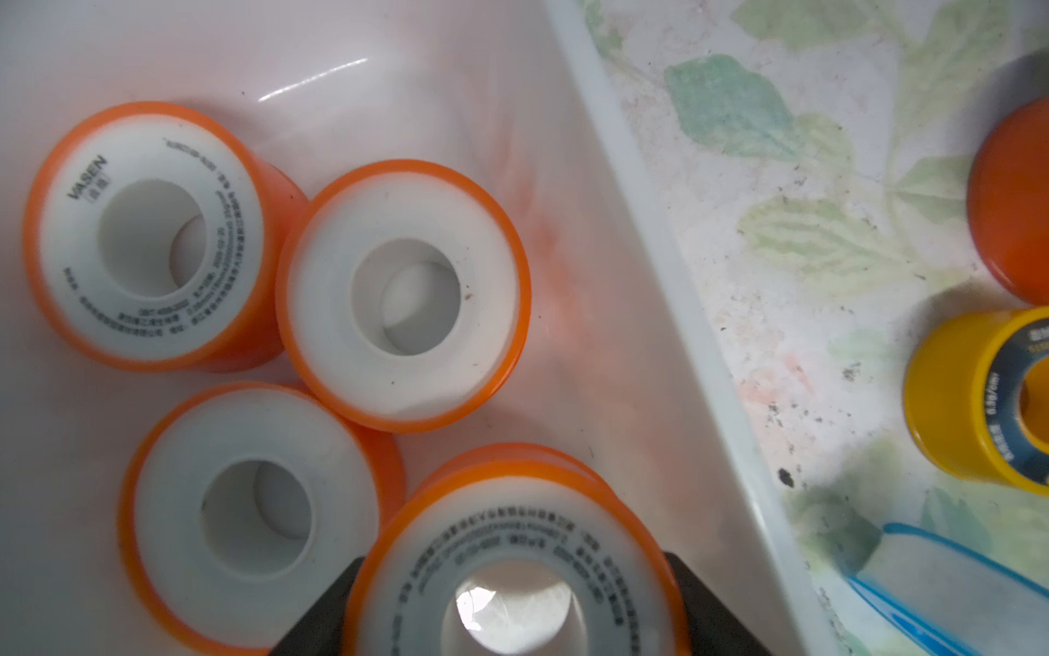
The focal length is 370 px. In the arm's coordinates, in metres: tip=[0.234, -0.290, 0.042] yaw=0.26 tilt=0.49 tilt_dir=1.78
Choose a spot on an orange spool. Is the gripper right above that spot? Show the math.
Orange spool: at (147, 165)
Spot straight below the gripper: (511, 507)
Offset right in the image ~ -0.098 m
Offset up in the image ~ 0.098 m
Image right, in the arm's axes = (cos(yaw), sin(yaw)) = (cos(0.26), sin(0.26)) = (0.966, 0.257)
Image up, in the arm's axes = (-sin(yaw), cos(yaw)) = (-0.257, 0.966)
Move = offset right * image right + offset up * image up = -0.098 * (0.966, 0.257) + 0.098 * (-0.257, 0.966) = (-0.120, 0.069) m
New position = tip + move = (0.234, -0.290) + (-0.120, 0.069) = (0.114, -0.221) m
Distance to move = sqrt((-0.120)**2 + 0.069**2) = 0.138 m
Lined up (within 0.02 m)? 0.138 >= 0.02, so no
